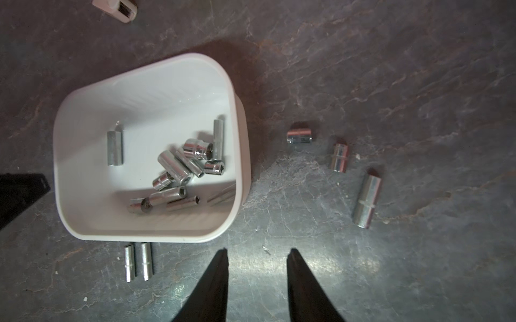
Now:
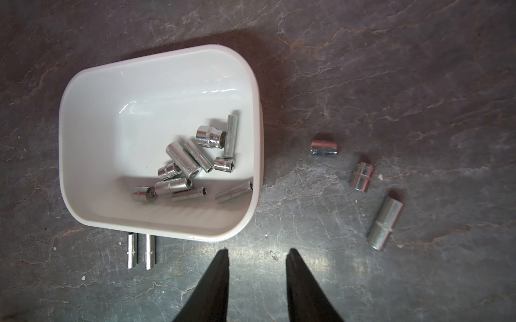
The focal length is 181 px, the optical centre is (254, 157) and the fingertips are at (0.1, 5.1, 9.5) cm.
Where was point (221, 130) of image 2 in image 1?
[208, 142]
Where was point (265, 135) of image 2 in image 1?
[248, 133]
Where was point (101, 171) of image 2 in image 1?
[96, 187]
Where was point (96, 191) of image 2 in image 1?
[93, 208]
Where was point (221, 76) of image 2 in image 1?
[202, 83]
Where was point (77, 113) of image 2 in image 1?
[70, 134]
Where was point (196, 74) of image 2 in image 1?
[176, 83]
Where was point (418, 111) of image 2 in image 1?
[384, 89]
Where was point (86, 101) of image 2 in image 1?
[77, 121]
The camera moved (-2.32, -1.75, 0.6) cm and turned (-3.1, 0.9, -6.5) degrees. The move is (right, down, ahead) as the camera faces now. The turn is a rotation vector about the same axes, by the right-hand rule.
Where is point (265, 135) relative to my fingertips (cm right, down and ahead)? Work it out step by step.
In image 1: (248, 133)
Lens distortion: small, but non-square pixels can throw off triangulation
Depth by eye ≈ 21.3 cm
Right of the camera ≈ 1.3 cm
Down from the camera ≈ -2.4 cm
From the fingertips = (right, down, depth) - fingertips = (1.3, -2.4, 21.3) - (0.1, 5.1, 9.5) = (1.2, -7.5, 11.8) cm
Between the fingers? no
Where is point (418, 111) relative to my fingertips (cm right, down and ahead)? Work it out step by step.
In image 1: (384, 89)
Lens distortion: small
Without the rotation = (384, 89) rotated by (3.1, -0.9, 6.5) degrees = (390, 94)
Disparity in x = 390 - 418 = -28 px
Pixels from centre = 390 - 254 = 136 px
Depth = (focal length × move right - pixels from centre × move ahead) / disparity = (181 × (-2.32) - 136 × 0.6) / (-28) = (-419.92 - 81.6) / (-28) = -501.52 / (-28) = 17.9 cm
Right of the camera ≈ 16.3 cm
Down from the camera ≈ -4.3 cm
From the fingertips = (right, down, depth) - fingertips = (16.3, -4.3, 17.9) - (0.1, 5.1, 9.5) = (16.2, -9.4, 8.4) cm
Between the fingers? no
